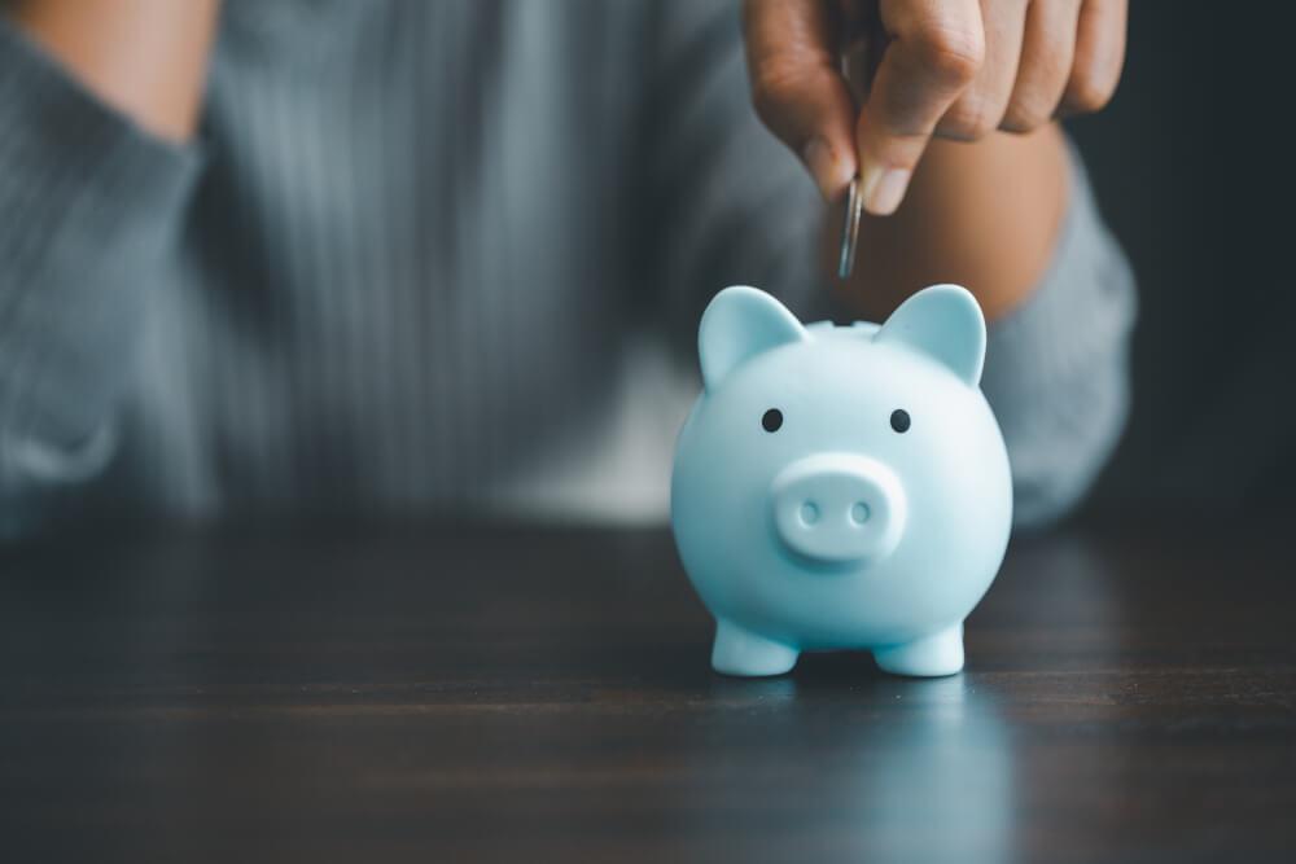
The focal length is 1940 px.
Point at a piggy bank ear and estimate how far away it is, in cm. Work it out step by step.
Location: (941, 329)
Endpoints: (900, 306), (984, 352)
Span in the image = √((984 − 900)² + (352 − 306)²) = 96 px
Actual span ≈ 2.4 cm
Distance from the camera = focal length × actual span / span in the image = 1940 × 2.4 / 96 = 48.5 cm
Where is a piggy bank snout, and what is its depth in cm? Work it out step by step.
Location: (839, 508)
Endpoints: (773, 499), (905, 516)
Span in the image = √((905 − 773)² + (516 − 499)²) = 133 px
Actual span ≈ 3.1 cm
Distance from the camera = focal length × actual span / span in the image = 1940 × 3.1 / 133 = 45.2 cm
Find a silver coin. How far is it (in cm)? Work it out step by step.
Location: (849, 231)
Endpoints: (844, 277), (856, 178)
Span in the image = √((856 − 844)² + (277 − 178)²) = 100 px
Actual span ≈ 2.6 cm
Distance from the camera = focal length × actual span / span in the image = 1940 × 2.6 / 100 = 50.4 cm
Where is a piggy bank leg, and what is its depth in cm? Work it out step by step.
Location: (924, 654)
Endpoints: (878, 663), (962, 648)
Span in the image = √((962 − 878)² + (663 − 648)²) = 85 px
Actual span ≈ 2.1 cm
Distance from the camera = focal length × actual span / span in the image = 1940 × 2.1 / 85 = 47.9 cm
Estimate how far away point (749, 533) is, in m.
0.462
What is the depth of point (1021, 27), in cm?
49.5
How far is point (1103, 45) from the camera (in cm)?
52.2
